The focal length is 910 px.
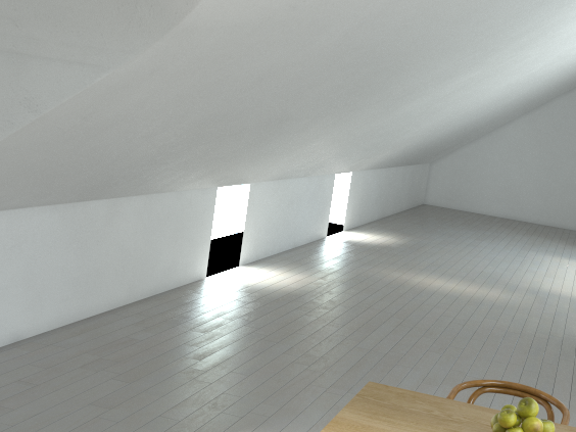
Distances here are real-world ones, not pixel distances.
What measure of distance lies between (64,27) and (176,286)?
4438 mm

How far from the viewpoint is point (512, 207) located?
19091 millimetres

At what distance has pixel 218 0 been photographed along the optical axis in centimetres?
397

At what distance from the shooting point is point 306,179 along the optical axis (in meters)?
11.5

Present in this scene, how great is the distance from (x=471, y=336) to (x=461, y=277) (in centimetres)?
307

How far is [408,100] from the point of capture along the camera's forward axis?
9.30 meters

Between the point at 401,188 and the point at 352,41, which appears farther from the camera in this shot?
the point at 401,188

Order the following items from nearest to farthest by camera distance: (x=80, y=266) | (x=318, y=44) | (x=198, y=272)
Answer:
(x=318, y=44) → (x=80, y=266) → (x=198, y=272)

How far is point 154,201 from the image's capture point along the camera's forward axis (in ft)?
25.3

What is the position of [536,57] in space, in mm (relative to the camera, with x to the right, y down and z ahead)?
(3036, -1939, 10856)

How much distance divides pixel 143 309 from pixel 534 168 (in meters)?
13.2

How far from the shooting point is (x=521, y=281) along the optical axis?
11328mm

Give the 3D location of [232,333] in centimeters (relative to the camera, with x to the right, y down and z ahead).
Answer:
(-43, 91, 709)

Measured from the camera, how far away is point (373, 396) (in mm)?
3417

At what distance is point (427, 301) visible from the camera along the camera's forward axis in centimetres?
928

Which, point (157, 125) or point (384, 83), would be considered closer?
point (157, 125)

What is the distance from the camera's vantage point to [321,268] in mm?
10367

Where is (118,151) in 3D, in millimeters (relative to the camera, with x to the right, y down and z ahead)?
(-1039, -398, 5745)

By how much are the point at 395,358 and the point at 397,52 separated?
2342mm

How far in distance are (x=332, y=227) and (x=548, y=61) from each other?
8995mm

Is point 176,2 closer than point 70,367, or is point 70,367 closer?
point 176,2

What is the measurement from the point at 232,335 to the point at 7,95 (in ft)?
10.2

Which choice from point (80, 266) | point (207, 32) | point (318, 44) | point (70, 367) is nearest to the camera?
point (207, 32)
